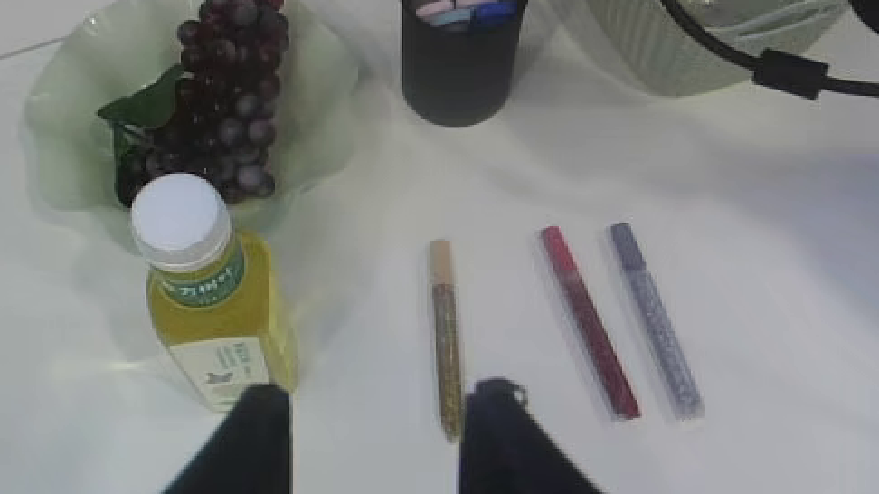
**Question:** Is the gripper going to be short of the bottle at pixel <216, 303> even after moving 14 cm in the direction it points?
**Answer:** yes

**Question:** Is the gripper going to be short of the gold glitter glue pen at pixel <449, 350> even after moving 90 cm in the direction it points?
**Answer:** no

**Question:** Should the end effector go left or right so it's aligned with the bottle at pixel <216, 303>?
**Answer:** Should be left.

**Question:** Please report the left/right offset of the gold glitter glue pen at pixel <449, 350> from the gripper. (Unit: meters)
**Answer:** That's 0.051 m to the right.

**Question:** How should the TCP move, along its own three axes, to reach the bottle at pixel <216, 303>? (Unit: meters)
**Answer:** It's 0.071 m to the left, 0.116 m down and 0.269 m forward in the gripper's frame.

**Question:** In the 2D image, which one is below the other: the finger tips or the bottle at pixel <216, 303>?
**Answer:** In the 2D image, the finger tips are below the bottle at pixel <216, 303>.

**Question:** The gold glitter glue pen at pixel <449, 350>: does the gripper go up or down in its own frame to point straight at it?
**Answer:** It's down.

